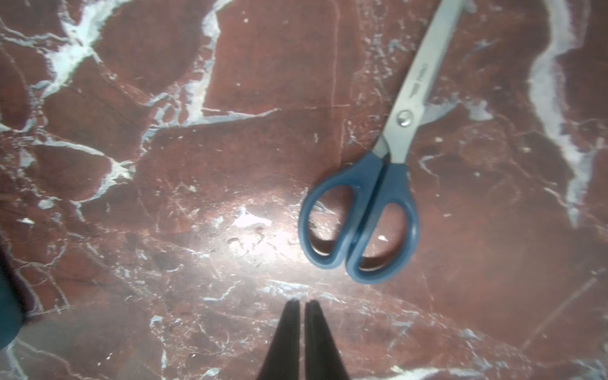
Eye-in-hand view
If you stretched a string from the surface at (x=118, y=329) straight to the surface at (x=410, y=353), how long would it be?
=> around 23.8 cm
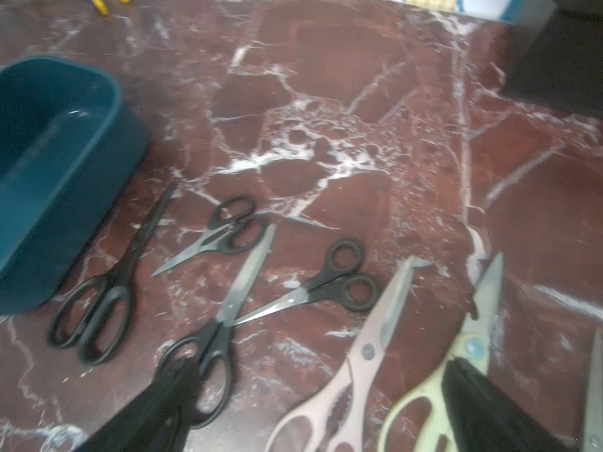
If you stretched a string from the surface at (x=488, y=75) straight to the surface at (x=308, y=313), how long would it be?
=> around 34.0 cm
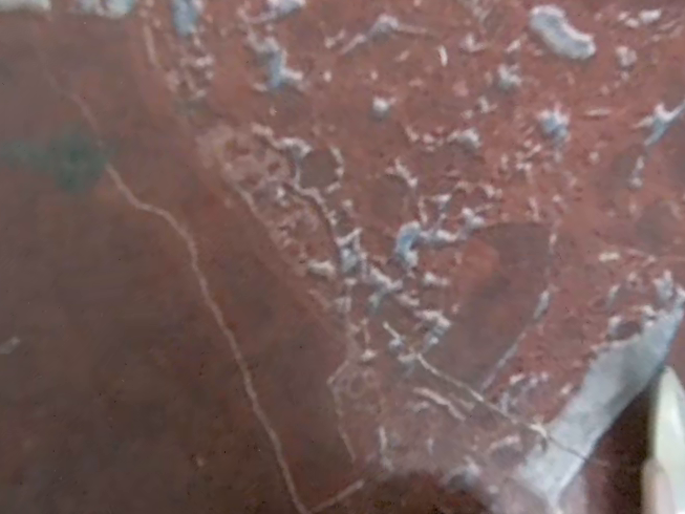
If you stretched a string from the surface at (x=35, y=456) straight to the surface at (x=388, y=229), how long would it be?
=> around 5.5 cm
